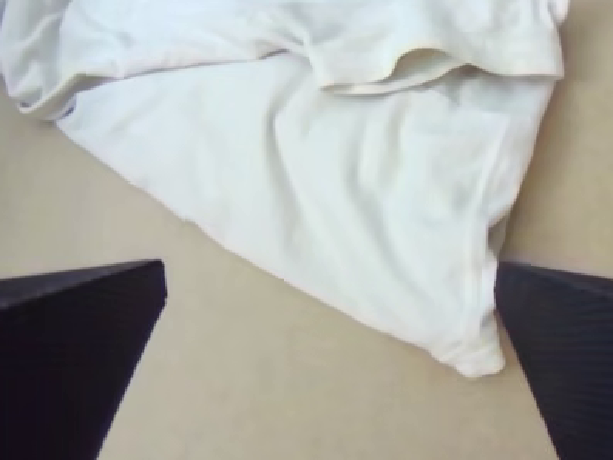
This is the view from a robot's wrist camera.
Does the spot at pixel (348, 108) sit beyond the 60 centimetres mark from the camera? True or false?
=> False.
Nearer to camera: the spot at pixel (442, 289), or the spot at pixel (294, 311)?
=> The spot at pixel (442, 289).
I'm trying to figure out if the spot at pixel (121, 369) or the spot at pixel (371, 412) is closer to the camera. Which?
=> The spot at pixel (121, 369).
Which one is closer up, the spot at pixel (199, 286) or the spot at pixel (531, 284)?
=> The spot at pixel (531, 284).
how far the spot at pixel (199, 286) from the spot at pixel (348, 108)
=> 14.3 centimetres.
